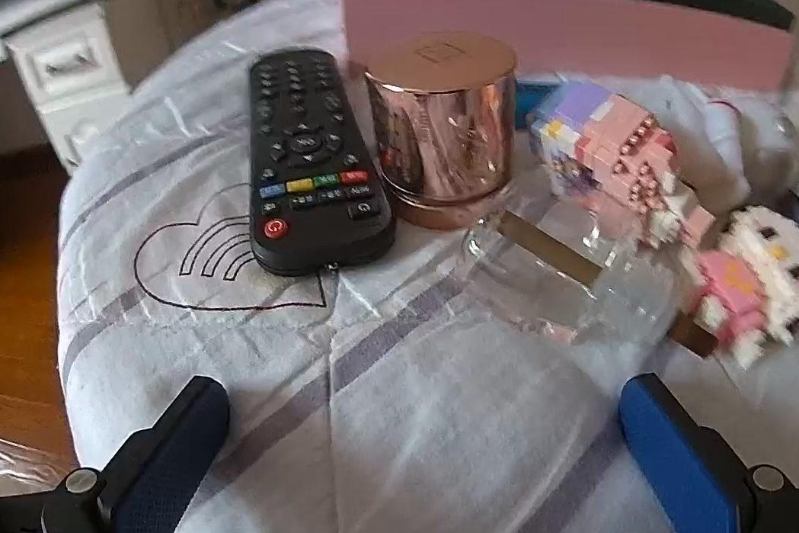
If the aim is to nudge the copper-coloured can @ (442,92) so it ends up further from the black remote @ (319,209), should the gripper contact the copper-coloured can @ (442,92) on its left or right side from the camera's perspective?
left

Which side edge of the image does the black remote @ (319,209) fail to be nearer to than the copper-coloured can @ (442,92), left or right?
right

